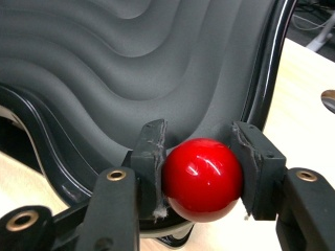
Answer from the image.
Measure the width of the glossy red ball @ <201, 178> from the image. Report lengths in inches. Answer in JSON.

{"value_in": 1.2}

